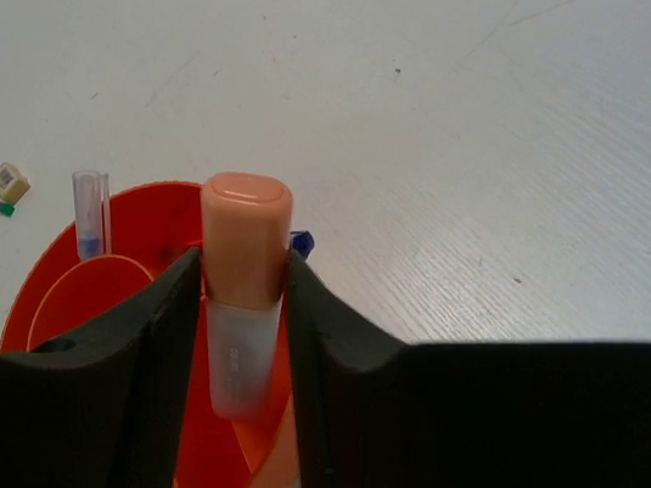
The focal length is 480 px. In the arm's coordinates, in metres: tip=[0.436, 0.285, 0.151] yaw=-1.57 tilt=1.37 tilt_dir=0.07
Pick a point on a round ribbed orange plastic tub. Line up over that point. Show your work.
Round ribbed orange plastic tub: at (166, 209)
Going straight down, the gripper lands at: (241, 261)
Gap right in the picture ≈ -0.066 m
Gap up in the picture ≈ 0.055 m
Picture right, in the arm's axes = (cos(yaw), sin(yaw)) = (cos(-1.57), sin(-1.57)) = (0.001, -1.000)
Picture up, in the arm's axes = (-sin(yaw), cos(yaw)) = (1.000, 0.001)
Move = gap right × picture right + gap up × picture up = -0.066 × (0.001, -1.000) + 0.055 × (1.000, 0.001) = (0.055, 0.066) m
Goal = tip + move = (0.436, 0.285) + (0.055, 0.066) = (0.491, 0.351) m
Distance to move = √(0.055² + 0.066²) = 0.086 m
Lined up before moving (within 0.02 m)? 0.086 ≥ 0.02, so no
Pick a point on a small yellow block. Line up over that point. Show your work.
Small yellow block: at (9, 181)
Going straight down, the gripper lands at: (241, 261)
Gap right in the picture ≈ -0.265 m
Gap up in the picture ≈ 0.146 m
Picture right, in the arm's axes = (cos(yaw), sin(yaw)) = (cos(-1.57), sin(-1.57)) = (0.001, -1.000)
Picture up, in the arm's axes = (-sin(yaw), cos(yaw)) = (1.000, 0.001)
Move = gap right × picture right + gap up × picture up = -0.265 × (0.001, -1.000) + 0.146 × (1.000, 0.001) = (0.146, 0.265) m
Goal = tip + move = (0.436, 0.285) + (0.146, 0.265) = (0.582, 0.550) m
Distance to move = √(0.146² + 0.265²) = 0.303 m
Lined up before moving (within 0.02 m)? 0.303 ≥ 0.02, so no
